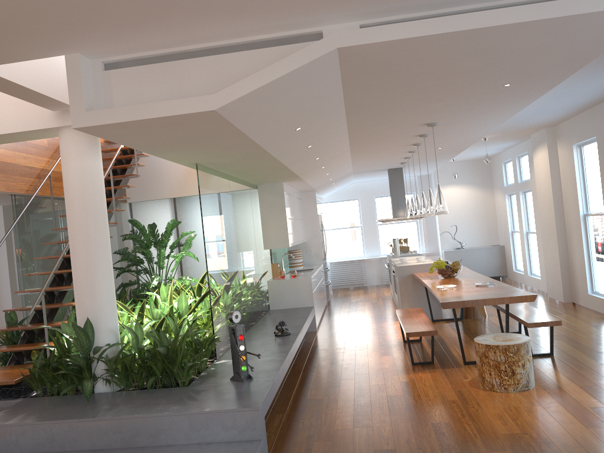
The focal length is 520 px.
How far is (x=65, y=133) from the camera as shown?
4324mm

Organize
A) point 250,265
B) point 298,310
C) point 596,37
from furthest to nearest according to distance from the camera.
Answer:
point 298,310
point 250,265
point 596,37

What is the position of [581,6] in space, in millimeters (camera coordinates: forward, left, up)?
(2797, -1494, 1178)

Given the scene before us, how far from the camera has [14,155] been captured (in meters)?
5.94

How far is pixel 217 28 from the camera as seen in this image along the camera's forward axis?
2.95 metres

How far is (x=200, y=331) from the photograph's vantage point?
4.87 metres

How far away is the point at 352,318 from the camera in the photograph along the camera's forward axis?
8524 mm

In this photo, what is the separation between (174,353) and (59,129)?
2093 millimetres

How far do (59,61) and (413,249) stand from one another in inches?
394

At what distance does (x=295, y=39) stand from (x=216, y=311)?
9.56ft

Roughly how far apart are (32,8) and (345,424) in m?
3.40

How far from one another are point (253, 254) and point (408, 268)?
2384mm

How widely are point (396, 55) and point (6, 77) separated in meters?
2.52

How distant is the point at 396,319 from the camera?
8.09m

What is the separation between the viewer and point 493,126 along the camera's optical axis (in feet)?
20.6

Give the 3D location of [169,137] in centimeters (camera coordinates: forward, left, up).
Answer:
(368, 93, 62)

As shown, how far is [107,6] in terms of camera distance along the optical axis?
100 inches

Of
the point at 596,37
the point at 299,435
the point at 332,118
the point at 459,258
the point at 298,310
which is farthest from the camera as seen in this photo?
the point at 459,258

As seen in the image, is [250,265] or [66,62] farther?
[250,265]

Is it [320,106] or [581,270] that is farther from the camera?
[581,270]

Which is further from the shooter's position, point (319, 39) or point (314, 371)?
point (314, 371)

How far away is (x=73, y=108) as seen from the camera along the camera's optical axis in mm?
3113

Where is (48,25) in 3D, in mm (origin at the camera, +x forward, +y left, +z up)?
(2687, 1301, 1035)
